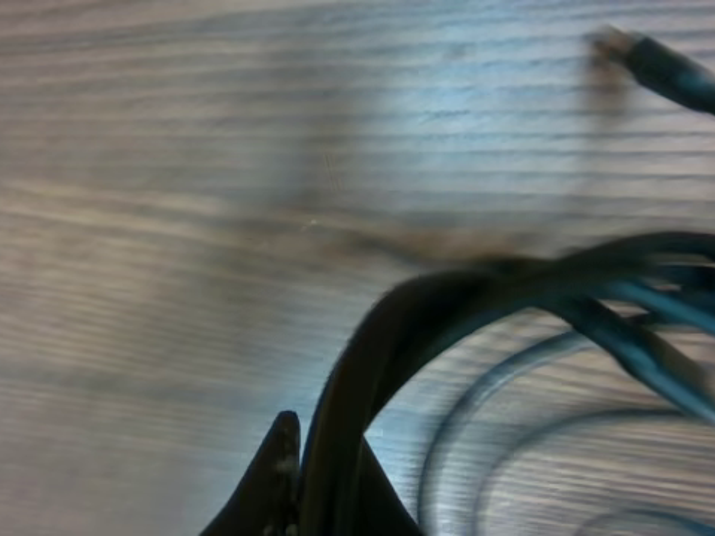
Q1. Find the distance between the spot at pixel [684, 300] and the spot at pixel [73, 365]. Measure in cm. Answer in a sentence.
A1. The estimated distance from the spot at pixel [73, 365] to the spot at pixel [684, 300] is 23.0 cm.

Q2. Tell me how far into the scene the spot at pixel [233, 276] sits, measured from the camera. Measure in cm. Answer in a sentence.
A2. The spot at pixel [233, 276] is at a depth of 17.6 cm.

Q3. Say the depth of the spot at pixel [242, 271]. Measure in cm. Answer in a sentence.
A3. From where the picture was taken, the spot at pixel [242, 271] is about 17.6 cm away.

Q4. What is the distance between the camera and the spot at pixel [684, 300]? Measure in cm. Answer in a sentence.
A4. The spot at pixel [684, 300] is at a depth of 17.7 cm.

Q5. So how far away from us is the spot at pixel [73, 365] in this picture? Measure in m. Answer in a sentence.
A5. The distance from the camera to the spot at pixel [73, 365] is 0.185 m.

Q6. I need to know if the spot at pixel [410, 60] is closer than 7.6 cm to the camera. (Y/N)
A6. N

